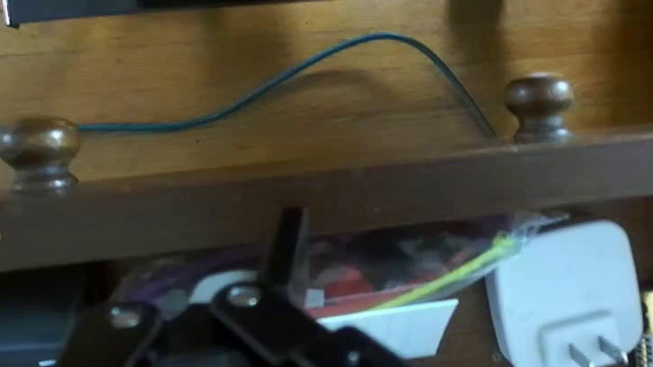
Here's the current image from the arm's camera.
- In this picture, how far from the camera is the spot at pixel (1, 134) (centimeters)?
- Approx. 23.0 cm.
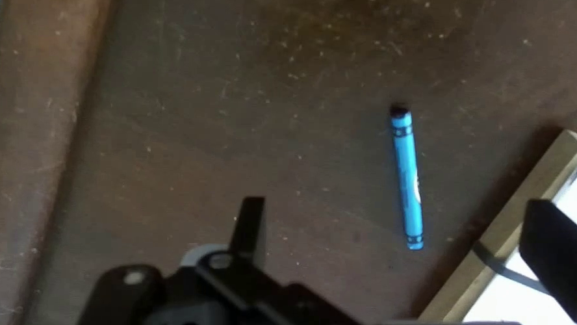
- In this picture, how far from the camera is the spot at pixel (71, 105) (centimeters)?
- Approx. 21.1 cm.
